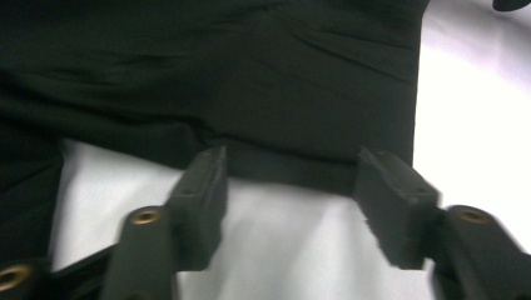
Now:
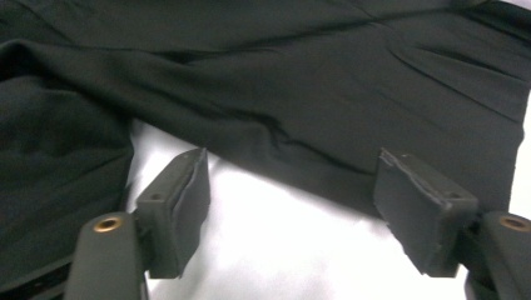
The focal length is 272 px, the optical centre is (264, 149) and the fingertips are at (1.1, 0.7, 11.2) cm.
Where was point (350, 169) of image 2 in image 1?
[282, 152]
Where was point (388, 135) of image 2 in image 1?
[308, 113]
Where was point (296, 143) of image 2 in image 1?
[222, 136]
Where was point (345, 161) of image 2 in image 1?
[277, 146]
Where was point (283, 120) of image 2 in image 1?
[207, 117]
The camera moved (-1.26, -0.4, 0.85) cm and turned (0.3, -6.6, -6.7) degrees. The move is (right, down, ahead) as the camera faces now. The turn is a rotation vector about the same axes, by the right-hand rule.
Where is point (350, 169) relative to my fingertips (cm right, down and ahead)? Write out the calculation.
Same point in image 1: (282, 152)
Lens distortion: small
Without the rotation = (282, 152) rotated by (-0.3, 6.6, 6.7) degrees = (313, 157)
Parallax in x = 313 − 350 = -37 px
Pixels from centre = 313 − 264 = 49 px
Depth = (focal length × move right − pixels from centre × move ahead) / parallax = (272 × (-1.26) − 49 × 0.85) / (-37) = (-342.72 − 41.65) / (-37) = -384.37 / (-37) = 10.4 cm
Right of the camera = (x − centre x) × depth / focal length = (350 − 264) × 10.4 / 272 = 3.3 cm
Down from the camera = (y − centre y) × depth / focal length = (169 − 149) × 10.4 / 272 = 0.8 cm
Offset = (right, down, depth) − fingertips = (3.3, 0.8, 10.4) − (1.1, 0.7, 11.2) = (2.2, 0.1, -0.8) cm
If I closed now, would that point be between the fingertips? maybe
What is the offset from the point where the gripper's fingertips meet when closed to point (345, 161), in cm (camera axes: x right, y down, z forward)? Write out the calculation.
Same point in image 1: (277, 146)
Lens distortion: small
Without the rotation = (277, 146) rotated by (-0.3, 6.6, 6.7) degrees = (309, 151)
Parallax in x = 309 − 345 = -36 px
Pixels from centre = 309 − 264 = 45 px
Depth = (focal length × move right − pixels from centre × move ahead) / parallax = (272 × (-1.26) − 45 × 0.85) / (-36) = (-342.72 − 38.25) / (-36) = -380.97 / (-36) = 10.6 cm
Right of the camera = (x − centre x) × depth / focal length = (345 − 264) × 10.6 / 272 = 3.2 cm
Down from the camera = (y − centre y) × depth / focal length = (161 − 149) × 10.6 / 272 = 0.5 cm
Offset = (right, down, depth) − fingertips = (3.2, 0.5, 10.6) − (1.1, 0.7, 11.2) = (2.1, -0.2, -0.6) cm
If I closed now, would that point be between the fingertips? maybe
